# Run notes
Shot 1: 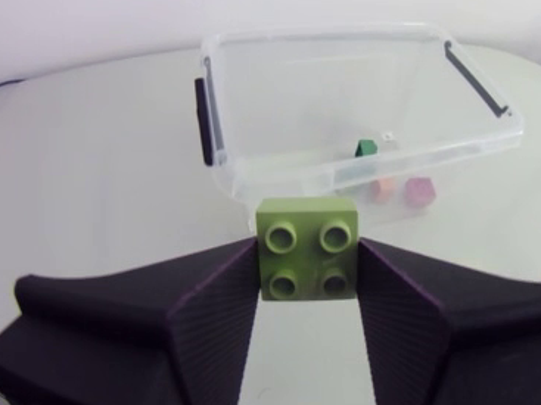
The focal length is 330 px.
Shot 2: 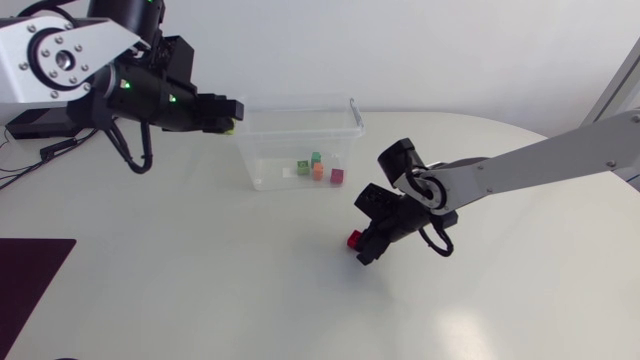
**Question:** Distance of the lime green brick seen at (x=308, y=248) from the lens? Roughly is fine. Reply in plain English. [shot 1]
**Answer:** It's about 10 centimetres away.

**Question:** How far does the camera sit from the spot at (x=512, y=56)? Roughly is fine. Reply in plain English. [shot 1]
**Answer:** It's 62 centimetres away.

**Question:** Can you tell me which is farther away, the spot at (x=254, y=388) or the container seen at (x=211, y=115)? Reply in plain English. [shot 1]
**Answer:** The spot at (x=254, y=388) is further away.

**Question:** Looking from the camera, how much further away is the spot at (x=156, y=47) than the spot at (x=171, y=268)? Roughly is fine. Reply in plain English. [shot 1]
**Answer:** It's 50 centimetres deeper.

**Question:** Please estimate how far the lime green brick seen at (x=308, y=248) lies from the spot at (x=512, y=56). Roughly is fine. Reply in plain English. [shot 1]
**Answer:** Just about 87 centimetres.

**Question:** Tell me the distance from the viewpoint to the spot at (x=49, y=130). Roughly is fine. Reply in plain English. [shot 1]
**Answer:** Roughly 46 centimetres.

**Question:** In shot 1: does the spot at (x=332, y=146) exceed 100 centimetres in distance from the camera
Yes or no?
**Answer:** No.

